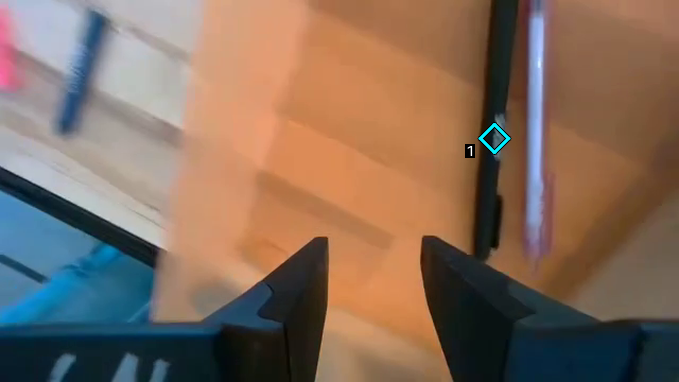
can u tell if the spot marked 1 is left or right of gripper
right

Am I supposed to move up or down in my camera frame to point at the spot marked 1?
up

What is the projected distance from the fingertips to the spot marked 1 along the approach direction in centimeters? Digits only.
5.8

